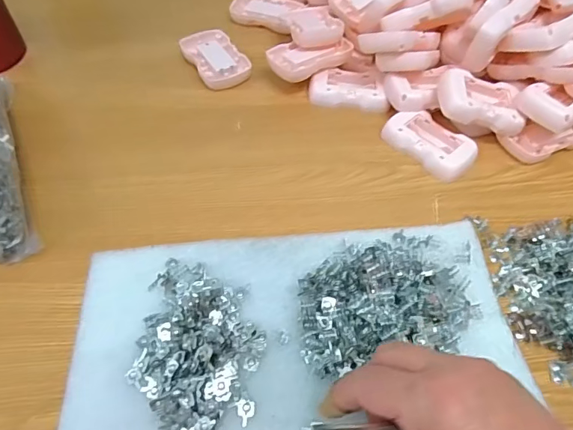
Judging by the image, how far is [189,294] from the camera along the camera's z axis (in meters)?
0.31

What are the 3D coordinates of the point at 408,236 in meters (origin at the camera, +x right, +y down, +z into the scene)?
(0.100, 0.017, 0.356)

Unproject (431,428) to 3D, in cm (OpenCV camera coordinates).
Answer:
(6.6, 9.7, 20.0)

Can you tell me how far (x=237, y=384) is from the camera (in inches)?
11.08

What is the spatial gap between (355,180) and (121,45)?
0.36 metres

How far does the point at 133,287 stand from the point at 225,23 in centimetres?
39.5

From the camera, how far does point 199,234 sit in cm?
35.8

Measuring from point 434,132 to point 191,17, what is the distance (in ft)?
1.20

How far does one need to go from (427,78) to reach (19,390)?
1.465 ft

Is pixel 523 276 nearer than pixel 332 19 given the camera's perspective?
Yes

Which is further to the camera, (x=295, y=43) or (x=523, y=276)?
(x=295, y=43)

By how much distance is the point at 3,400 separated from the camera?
28.8 centimetres

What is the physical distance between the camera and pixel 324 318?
0.952ft

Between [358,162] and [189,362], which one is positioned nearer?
[189,362]

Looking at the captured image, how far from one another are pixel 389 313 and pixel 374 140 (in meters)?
0.20

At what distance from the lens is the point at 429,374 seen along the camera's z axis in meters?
0.21

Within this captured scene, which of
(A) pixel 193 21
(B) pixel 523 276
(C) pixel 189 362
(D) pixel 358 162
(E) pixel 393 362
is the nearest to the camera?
(E) pixel 393 362

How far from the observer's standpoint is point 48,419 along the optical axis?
0.922ft

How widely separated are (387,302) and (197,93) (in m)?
0.31

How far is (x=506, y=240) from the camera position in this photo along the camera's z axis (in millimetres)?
370

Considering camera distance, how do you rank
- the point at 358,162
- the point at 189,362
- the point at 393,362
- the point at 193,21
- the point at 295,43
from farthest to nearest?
the point at 193,21
the point at 295,43
the point at 358,162
the point at 189,362
the point at 393,362

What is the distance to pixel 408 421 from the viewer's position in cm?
20.6

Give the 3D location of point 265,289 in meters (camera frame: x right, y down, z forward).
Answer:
(-0.016, 0.055, 0.325)
